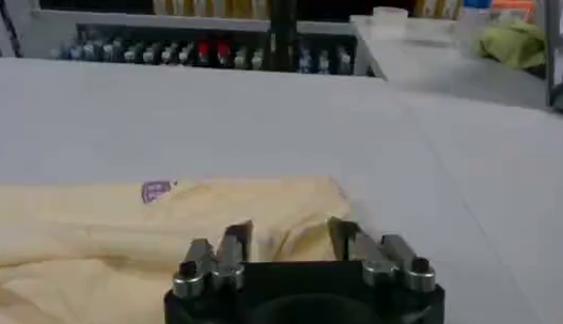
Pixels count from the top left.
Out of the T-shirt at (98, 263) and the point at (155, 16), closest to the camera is the T-shirt at (98, 263).
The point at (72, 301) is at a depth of 23.6 cm.
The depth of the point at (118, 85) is 55.3 cm.
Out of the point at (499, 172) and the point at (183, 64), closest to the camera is the point at (499, 172).
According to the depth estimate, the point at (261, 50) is 147.1 cm from the camera.
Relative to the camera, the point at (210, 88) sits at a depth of 55.7 cm.
